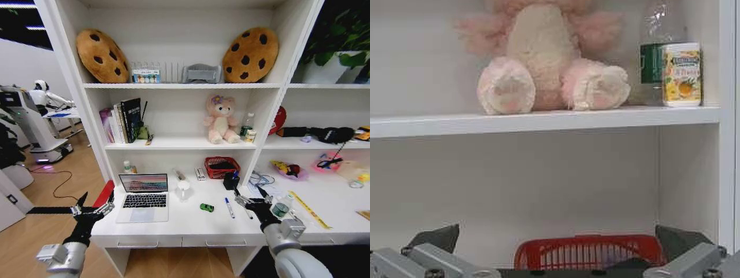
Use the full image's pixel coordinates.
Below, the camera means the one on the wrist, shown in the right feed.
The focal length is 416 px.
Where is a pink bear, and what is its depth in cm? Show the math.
Pixel: (541, 29)
Edge pixels: (460, 35), (620, 15)
Size in the image = √((620 - 460)² + (35 - 15)²) = 161 px
Actual size ≈ 23.3 cm
Distance from the camera = focal length × actual size / size in the image = 416 × 23.3 / 161 = 60.2 cm
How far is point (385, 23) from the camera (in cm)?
69.3
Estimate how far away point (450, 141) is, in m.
0.717
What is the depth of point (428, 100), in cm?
70.8
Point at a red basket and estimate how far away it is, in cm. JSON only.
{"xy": [587, 252], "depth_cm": 73.0}
